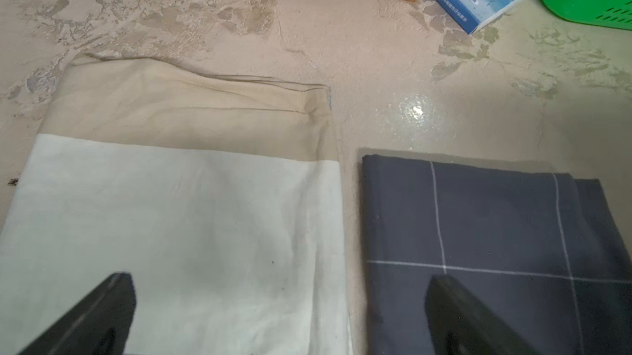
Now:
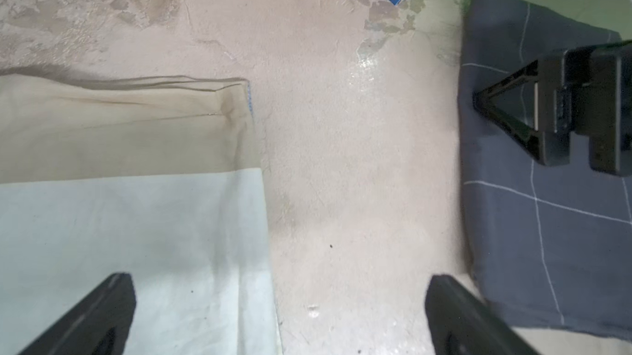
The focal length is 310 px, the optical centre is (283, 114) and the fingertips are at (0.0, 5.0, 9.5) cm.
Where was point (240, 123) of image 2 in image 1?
[322, 121]
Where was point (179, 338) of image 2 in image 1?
[258, 303]
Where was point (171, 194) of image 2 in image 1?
[260, 172]
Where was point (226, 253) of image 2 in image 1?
[305, 232]
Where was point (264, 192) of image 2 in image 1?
[341, 184]
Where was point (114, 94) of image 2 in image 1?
[220, 82]
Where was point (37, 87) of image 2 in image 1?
[163, 70]
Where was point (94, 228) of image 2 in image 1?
[194, 191]
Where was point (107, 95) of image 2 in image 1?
[215, 83]
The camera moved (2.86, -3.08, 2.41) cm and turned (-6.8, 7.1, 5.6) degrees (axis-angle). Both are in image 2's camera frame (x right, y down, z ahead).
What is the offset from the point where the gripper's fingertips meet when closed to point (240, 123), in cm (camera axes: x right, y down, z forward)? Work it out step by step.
Same point in image 1: (322, 121)
Lens distortion: small
Corrected for the turn = (322, 121) rotated by (6.8, -7.1, -5.6) degrees = (282, 82)
Shift in x = 282 − 240 = 42 px
Pixels from centre = 282 − 283 = -1 px
Depth = (focal length × move right − pixels from centre × move ahead) / shift = (310 × 2.86 − (-1) × 2.41) / 42 = (886.6 − (-2.41)) / 42 = 889.01 / 42 = 21.2 cm
Right of the camera = (x − centre x) × depth / focal length = (240 − 283) × 21.2 / 310 = -2.9 cm
Down from the camera = (y − centre y) × depth / focal length = (123 − 114) × 21.2 / 310 = 0.6 cm
From the fingertips = (right, down, depth) − fingertips = (-2.9, 0.6, 21.2) − (0.0, 5.0, 9.5) = (-2.9, -4.4, 11.7) cm
If I closed now, would that point be between the fingertips? no
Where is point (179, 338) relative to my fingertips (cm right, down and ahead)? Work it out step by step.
Same point in image 1: (258, 303)
Lens distortion: small
Corrected for the turn = (258, 303) rotated by (6.8, -7.1, -5.6) degrees = (238, 261)
Shift in y = 261 − 338 = -77 px
Pixels from centre = 261 − 114 = 147 px
Depth = (focal length × move down − pixels from centre × move ahead) / shift = (310 × (-3.08) − 147 × 2.41) / (-77) = (-954.8 − 354.27) / (-77) = -1309.07 / (-77) = 17.0 cm
Right of the camera ≈ -5.7 cm
Down from the camera ≈ 11.5 cm
From the fingertips = (right, down, depth) − fingertips = (-5.7, 11.5, 17.0) − (0.0, 5.0, 9.5) = (-5.7, 6.5, 7.5) cm
If I closed now, would that point be between the fingertips? no
